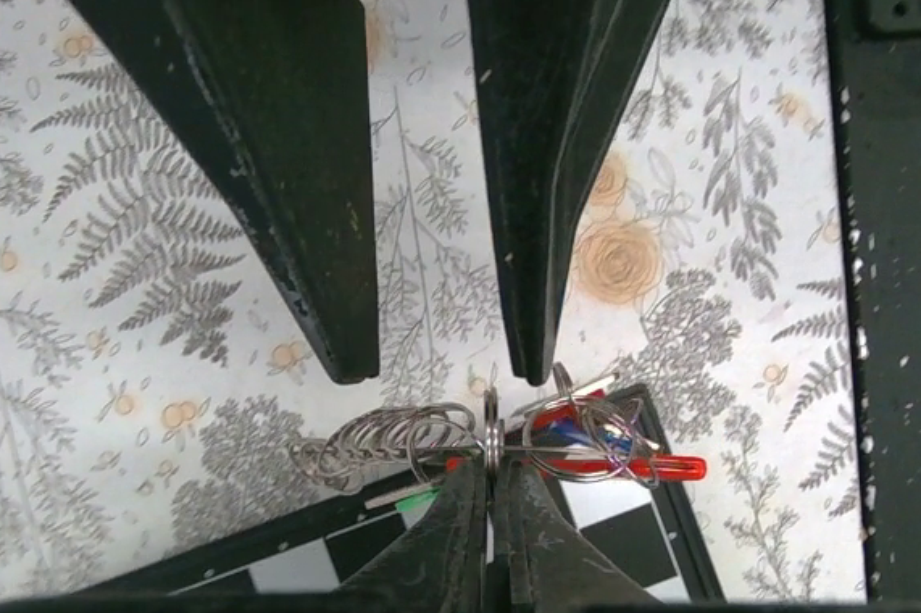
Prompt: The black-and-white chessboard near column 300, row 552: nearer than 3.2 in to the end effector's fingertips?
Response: No

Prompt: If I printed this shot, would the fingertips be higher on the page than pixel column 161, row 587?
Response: Yes

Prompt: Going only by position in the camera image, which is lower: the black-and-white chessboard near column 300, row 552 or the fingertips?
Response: The black-and-white chessboard near column 300, row 552

